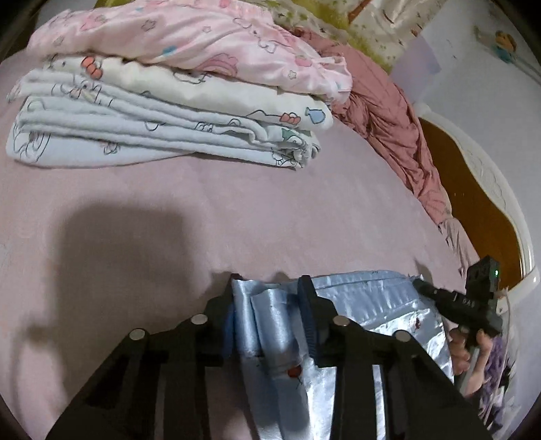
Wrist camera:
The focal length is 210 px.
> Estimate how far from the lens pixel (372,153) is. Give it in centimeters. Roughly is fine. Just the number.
62
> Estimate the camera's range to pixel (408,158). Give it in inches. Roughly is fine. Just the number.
27
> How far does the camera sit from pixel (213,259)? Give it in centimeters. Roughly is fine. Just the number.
12
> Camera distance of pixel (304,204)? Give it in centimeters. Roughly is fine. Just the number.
20
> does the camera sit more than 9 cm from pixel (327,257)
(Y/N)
Y
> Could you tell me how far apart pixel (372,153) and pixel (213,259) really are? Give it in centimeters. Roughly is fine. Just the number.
68
